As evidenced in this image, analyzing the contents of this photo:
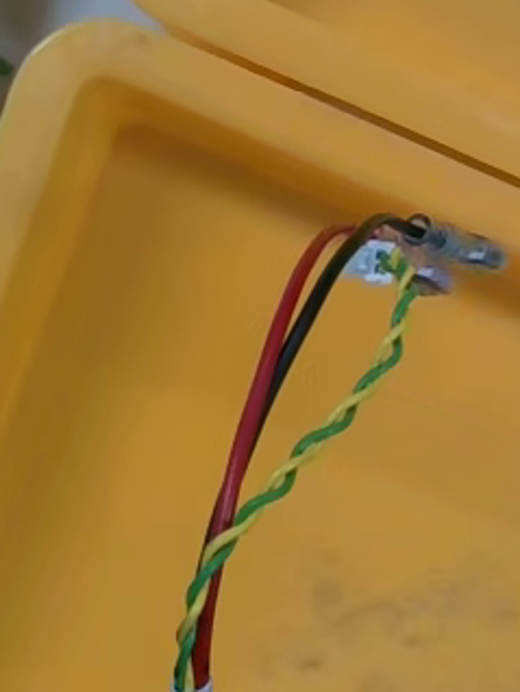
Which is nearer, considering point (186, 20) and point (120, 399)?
point (186, 20)

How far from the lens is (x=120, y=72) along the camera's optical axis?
0.221 metres

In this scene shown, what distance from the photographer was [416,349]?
0.301 meters

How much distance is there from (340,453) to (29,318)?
118 millimetres

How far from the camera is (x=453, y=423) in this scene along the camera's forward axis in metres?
0.306

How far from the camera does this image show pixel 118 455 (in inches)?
11.93

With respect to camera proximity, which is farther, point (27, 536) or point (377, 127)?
point (27, 536)

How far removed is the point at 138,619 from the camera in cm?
31.3

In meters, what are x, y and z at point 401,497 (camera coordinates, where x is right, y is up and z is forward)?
(0.050, -0.054, 0.310)

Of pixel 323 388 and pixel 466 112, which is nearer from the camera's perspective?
pixel 466 112

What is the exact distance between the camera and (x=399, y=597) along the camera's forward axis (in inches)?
12.42

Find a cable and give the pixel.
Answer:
[279,477]

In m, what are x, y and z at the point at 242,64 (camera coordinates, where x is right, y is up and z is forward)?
(-0.005, 0.072, 0.224)

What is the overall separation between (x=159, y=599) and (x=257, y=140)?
0.173 meters

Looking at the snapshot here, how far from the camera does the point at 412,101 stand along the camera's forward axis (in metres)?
0.226

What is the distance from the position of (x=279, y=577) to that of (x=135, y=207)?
0.142 meters

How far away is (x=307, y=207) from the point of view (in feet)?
0.959

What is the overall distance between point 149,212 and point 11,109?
0.076m
